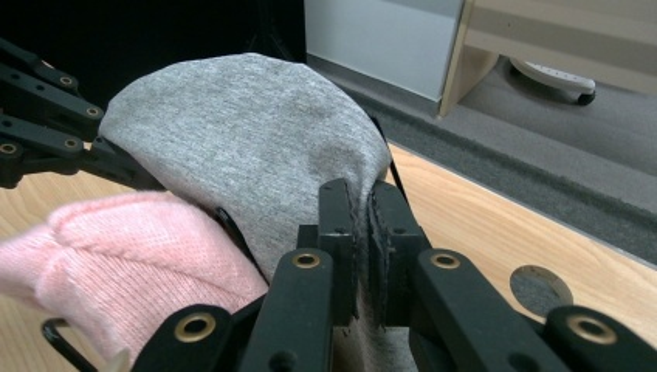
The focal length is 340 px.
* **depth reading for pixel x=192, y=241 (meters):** 0.116
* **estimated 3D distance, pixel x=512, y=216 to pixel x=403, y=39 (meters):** 1.179
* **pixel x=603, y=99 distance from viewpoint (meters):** 1.474
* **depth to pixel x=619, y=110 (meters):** 1.420
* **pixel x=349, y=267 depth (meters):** 0.079
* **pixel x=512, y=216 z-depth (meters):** 0.346
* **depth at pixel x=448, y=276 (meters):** 0.064
